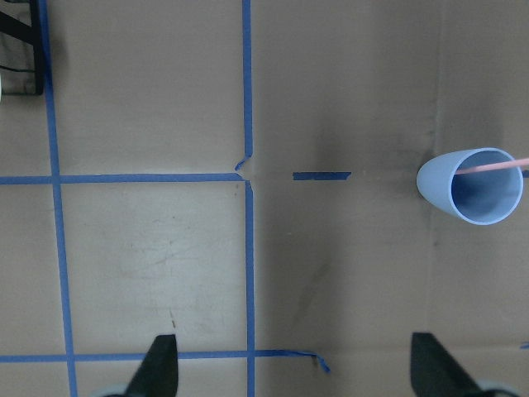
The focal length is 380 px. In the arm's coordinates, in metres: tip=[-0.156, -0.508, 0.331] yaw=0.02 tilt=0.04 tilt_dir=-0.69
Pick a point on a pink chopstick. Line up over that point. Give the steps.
Pink chopstick: at (507, 163)
Going straight down, the gripper lands at: (268, 210)
Error right in the image ≈ 0.238 m
Error up in the image ≈ 0.062 m
Image right, in the arm's axes = (cos(yaw), sin(yaw)) = (cos(0.02), sin(0.02)) = (1.000, 0.020)
Image up, in the arm's axes = (-sin(yaw), cos(yaw)) = (-0.020, 1.000)
Move = error right × image right + error up × image up = 0.238 × (1.000, 0.020) + 0.062 × (-0.020, 1.000) = (0.237, 0.067) m
Goal = tip + move = (-0.156, -0.508) + (0.237, 0.067) = (0.081, -0.441) m
Distance to move = √(0.237² + 0.067²) = 0.246 m
Already lined up (within 0.02 m)? 0.246 ≥ 0.02, so no
